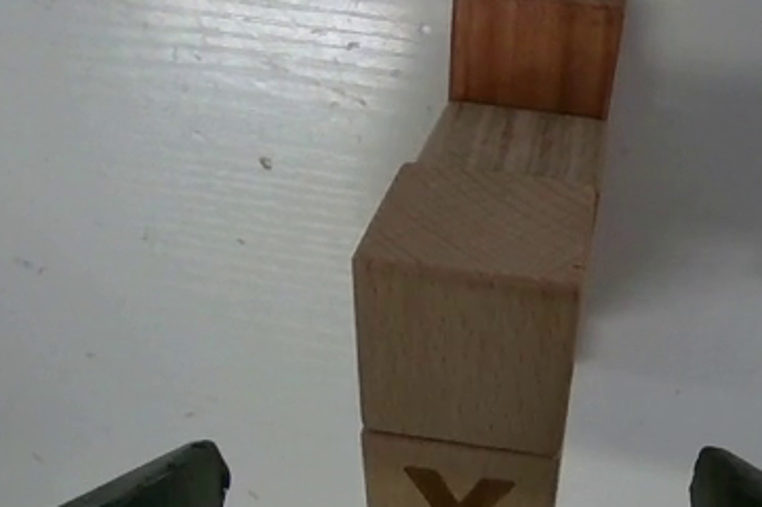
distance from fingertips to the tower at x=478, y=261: 5.2 centimeters.
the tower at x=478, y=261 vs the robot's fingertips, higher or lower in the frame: Higher.
